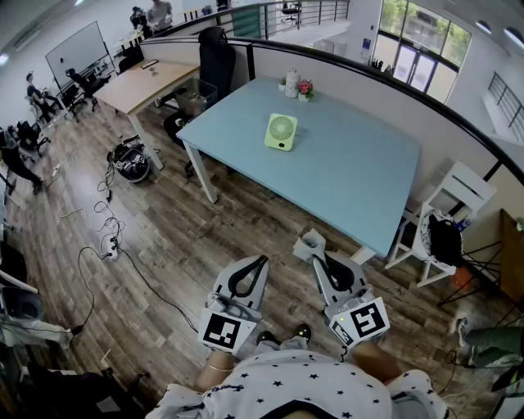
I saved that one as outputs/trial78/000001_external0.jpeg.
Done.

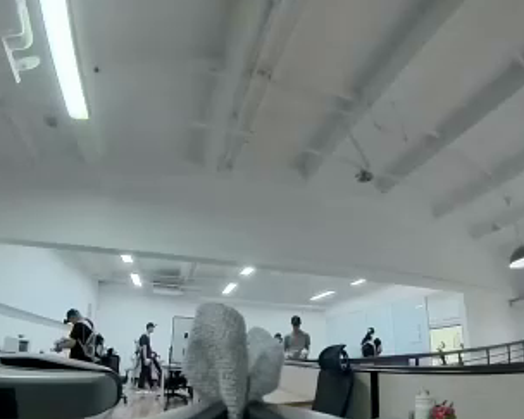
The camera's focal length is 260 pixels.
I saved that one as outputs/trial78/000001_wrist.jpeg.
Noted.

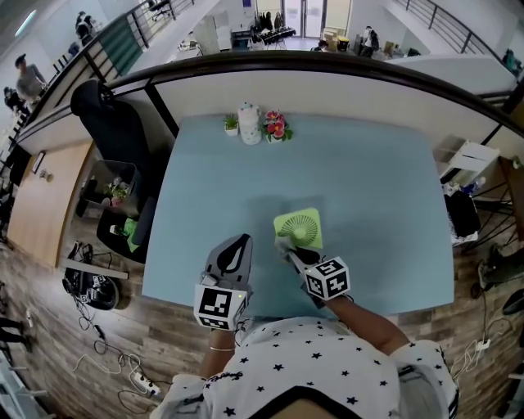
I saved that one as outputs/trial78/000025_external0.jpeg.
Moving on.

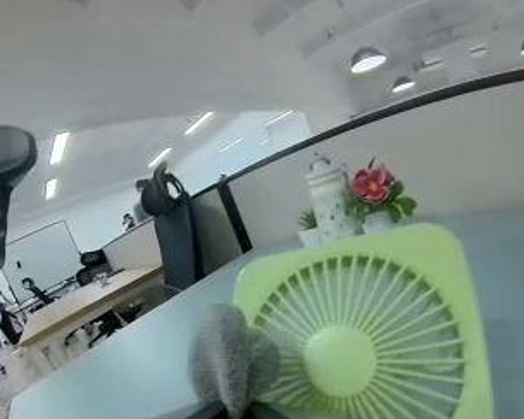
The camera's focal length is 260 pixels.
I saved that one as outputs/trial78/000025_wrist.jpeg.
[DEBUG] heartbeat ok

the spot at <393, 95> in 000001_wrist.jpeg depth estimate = 2.8 metres
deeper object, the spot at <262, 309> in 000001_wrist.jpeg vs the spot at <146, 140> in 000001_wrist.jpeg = The spot at <262, 309> in 000001_wrist.jpeg
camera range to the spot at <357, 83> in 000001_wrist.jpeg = 2.7 metres
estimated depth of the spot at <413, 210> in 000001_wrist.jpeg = 4.3 metres
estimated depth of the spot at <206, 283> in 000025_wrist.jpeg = 0.6 metres
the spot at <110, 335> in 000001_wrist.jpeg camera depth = 4.4 metres
